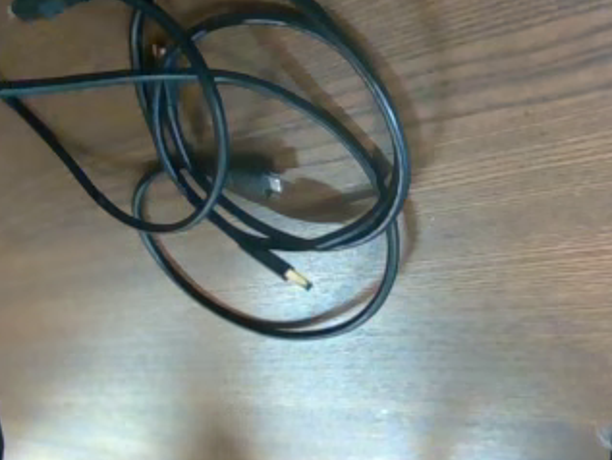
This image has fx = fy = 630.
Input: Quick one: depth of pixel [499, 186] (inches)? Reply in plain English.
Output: Measured from the camera, pixel [499, 186] is 10.2 inches away.
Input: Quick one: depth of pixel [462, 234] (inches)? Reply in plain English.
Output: Measured from the camera, pixel [462, 234] is 11.1 inches away.
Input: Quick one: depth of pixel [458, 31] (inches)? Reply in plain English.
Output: Measured from the camera, pixel [458, 31] is 8.9 inches away.
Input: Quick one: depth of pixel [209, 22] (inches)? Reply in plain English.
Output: Measured from the camera, pixel [209, 22] is 10.4 inches away.
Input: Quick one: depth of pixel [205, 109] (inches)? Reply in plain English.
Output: Measured from the camera, pixel [205, 109] is 11.8 inches away.
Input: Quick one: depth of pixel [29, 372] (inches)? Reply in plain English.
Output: Measured from the camera, pixel [29, 372] is 23.6 inches away.
